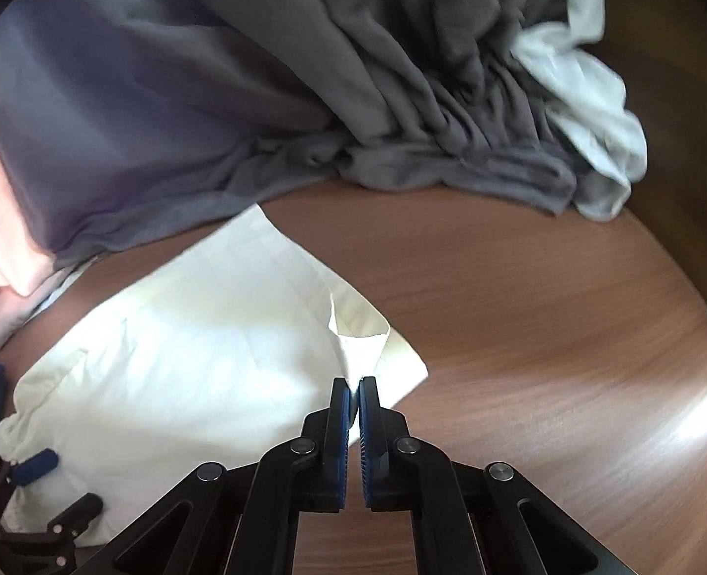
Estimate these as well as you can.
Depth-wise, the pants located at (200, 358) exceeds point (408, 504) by 11.3 centimeters.
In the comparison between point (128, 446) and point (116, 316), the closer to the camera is point (128, 446).
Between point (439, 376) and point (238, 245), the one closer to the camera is point (439, 376).
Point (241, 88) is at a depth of 23.1 centimeters.
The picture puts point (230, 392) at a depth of 15.6 centimeters.
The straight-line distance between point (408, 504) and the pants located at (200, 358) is 15.9 centimeters.
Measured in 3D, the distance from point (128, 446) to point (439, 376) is 20.4 centimeters.
